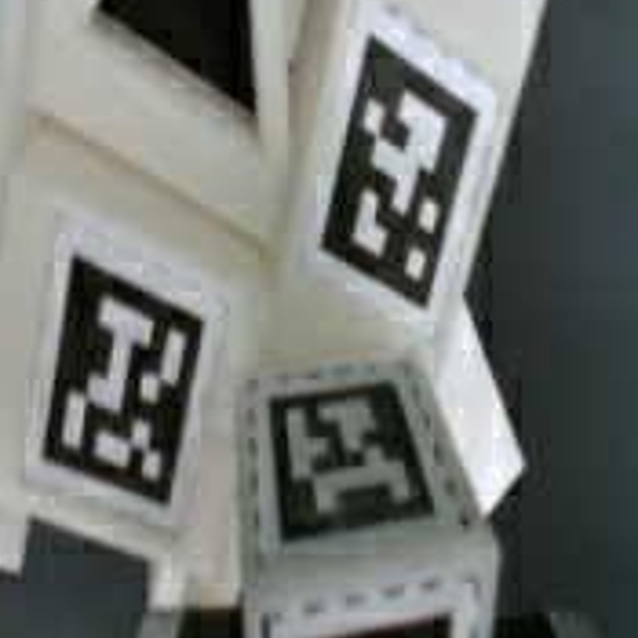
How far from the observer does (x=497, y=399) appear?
0.192 metres

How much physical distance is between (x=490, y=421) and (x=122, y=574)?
139mm

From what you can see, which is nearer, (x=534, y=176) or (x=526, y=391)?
(x=534, y=176)

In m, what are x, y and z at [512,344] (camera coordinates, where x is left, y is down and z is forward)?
(-0.073, 0.005, 0.217)

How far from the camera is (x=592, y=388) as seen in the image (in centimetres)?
22.8

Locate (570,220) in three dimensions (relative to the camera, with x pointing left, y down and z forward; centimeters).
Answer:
(-9.1, -2.0, 20.9)

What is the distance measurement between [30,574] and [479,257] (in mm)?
176

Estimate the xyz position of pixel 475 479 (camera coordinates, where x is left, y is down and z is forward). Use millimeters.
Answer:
(-55, 31, 199)

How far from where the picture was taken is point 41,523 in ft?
0.679

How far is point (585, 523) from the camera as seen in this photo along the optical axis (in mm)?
244

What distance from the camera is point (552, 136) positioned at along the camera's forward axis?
0.657 ft

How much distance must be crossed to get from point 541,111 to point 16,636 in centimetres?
21.8

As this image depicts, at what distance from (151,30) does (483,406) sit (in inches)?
4.87

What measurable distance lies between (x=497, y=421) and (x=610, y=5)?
0.086m

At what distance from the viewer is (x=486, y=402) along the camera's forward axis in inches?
7.53

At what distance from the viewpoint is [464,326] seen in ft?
0.600

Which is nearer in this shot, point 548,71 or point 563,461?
point 548,71

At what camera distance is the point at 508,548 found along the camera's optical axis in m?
0.241

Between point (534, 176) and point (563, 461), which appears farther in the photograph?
point (563, 461)

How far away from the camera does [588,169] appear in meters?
0.205

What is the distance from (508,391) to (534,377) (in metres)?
0.010
